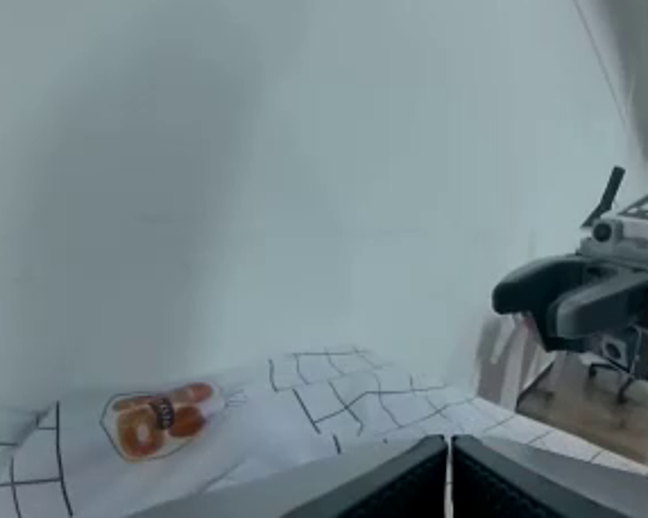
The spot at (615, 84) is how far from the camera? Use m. 1.847 metres
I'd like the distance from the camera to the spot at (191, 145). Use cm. 45.9 centimetres
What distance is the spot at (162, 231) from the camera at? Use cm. 45.4 centimetres
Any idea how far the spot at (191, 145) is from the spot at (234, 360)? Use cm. 31.5 centimetres
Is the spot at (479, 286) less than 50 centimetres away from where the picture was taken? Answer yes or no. no
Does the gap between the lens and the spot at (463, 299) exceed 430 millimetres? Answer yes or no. yes
